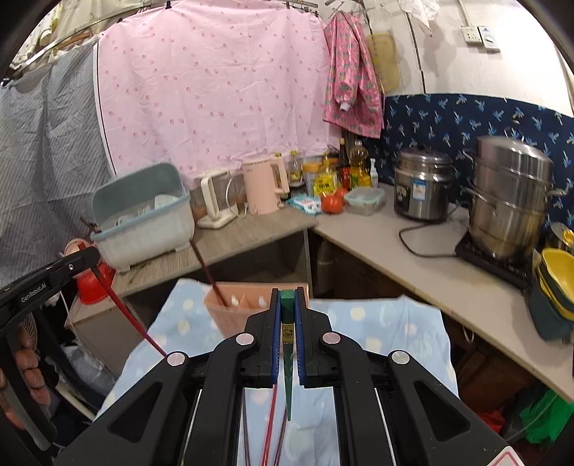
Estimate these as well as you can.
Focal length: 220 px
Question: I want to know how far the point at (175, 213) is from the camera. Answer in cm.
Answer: That's 66.5cm.

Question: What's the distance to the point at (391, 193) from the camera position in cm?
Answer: The depth is 107.2cm.

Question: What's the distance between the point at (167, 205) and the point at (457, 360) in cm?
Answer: My estimate is 103.4cm.

